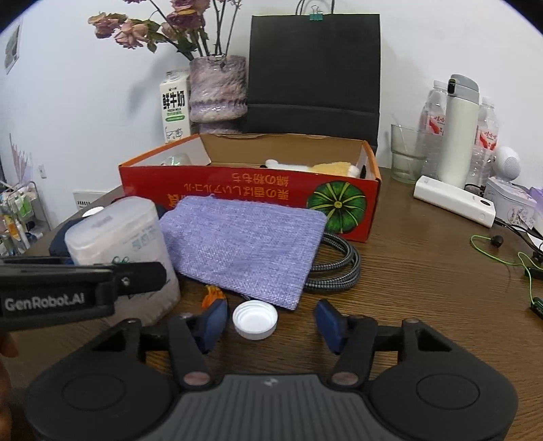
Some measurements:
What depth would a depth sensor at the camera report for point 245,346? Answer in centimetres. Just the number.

15.8

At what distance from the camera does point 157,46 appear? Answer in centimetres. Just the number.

50.7

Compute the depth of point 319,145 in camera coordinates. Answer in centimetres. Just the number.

42.4

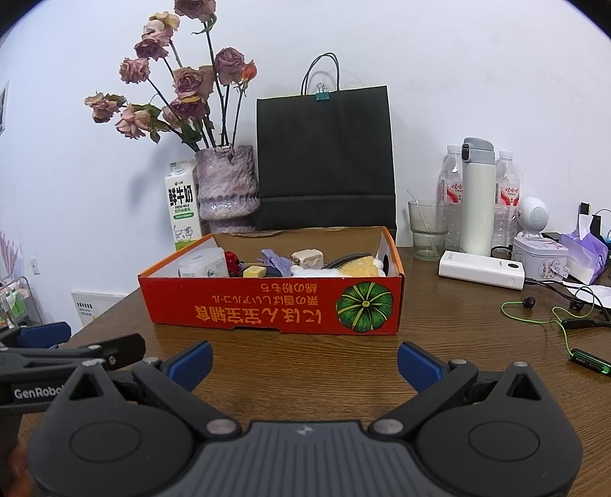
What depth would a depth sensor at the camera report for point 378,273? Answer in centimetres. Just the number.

32.4

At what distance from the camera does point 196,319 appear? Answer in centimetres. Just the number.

33.8

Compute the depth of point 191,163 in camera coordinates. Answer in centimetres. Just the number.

57.3

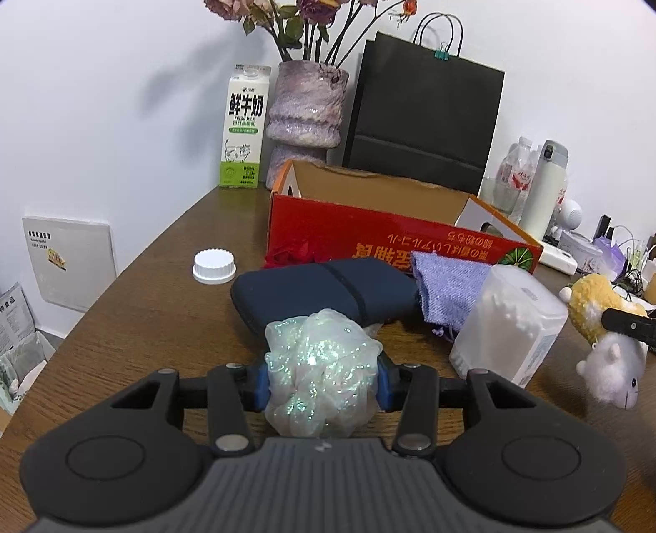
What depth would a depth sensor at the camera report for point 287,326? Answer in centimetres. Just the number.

13.6

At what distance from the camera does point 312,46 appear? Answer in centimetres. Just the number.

44.2

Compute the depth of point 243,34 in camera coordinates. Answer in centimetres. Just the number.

49.9

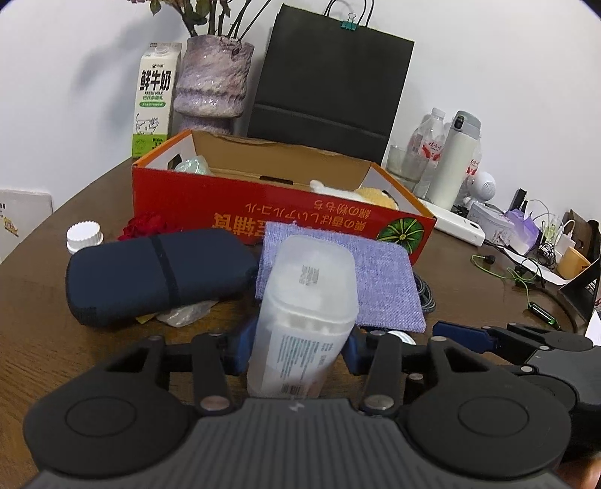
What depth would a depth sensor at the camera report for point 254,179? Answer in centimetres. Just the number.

46.9

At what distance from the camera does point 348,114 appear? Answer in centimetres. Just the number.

46.0

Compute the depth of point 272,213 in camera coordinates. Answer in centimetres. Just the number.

26.8

